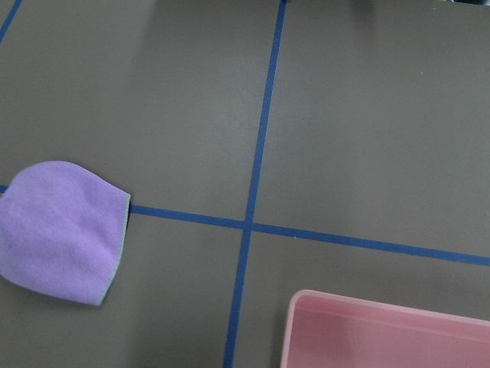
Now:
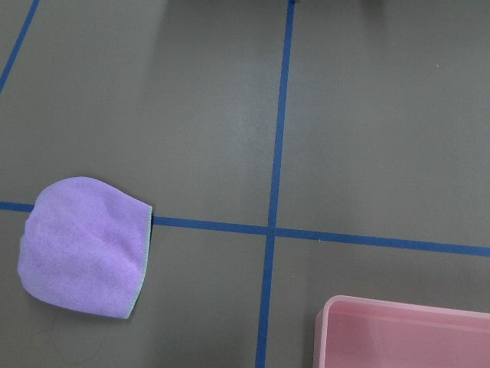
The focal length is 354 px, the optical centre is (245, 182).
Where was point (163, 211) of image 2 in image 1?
[141, 200]
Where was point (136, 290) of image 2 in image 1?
[109, 278]
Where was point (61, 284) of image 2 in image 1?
[32, 266]
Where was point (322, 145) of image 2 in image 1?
[304, 144]
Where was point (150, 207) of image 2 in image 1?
[128, 195]
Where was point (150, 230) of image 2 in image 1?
[127, 218]
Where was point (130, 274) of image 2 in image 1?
[104, 260]
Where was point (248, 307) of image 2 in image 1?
[220, 300]
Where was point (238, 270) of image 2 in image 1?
[213, 262]
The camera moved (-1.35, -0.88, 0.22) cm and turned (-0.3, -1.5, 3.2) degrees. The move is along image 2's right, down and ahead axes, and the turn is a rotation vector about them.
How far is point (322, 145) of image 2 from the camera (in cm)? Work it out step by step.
Same point in image 1: (304, 144)
Lens distortion: small
With the camera's turn undone = (304, 144) rotated by (0.3, 1.5, -3.2) degrees = (311, 138)
Disparity in x = 311 − 322 = -11 px
Pixels from centre = 311 − 245 = 66 px
Depth = (focal length × move right − pixels from centre × move ahead) / disparity = (354 × (-1.35) − 66 × 0.22) / (-11) = (-477.9 − 14.52) / (-11) = -492.42 / (-11) = 44.8 cm
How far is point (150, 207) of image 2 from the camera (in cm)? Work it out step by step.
Same point in image 1: (128, 195)
Lens distortion: small
With the camera's turn undone = (128, 195) rotated by (0.3, 1.5, -3.2) degrees = (139, 199)
Disparity in x = 139 − 150 = -11 px
Pixels from centre = 139 − 245 = -106 px
Depth = (focal length × move right − pixels from centre × move ahead) / disparity = (354 × (-1.35) − (-106) × 0.22) / (-11) = (-477.9 − (-23.32)) / (-11) = -454.58 / (-11) = 41.3 cm
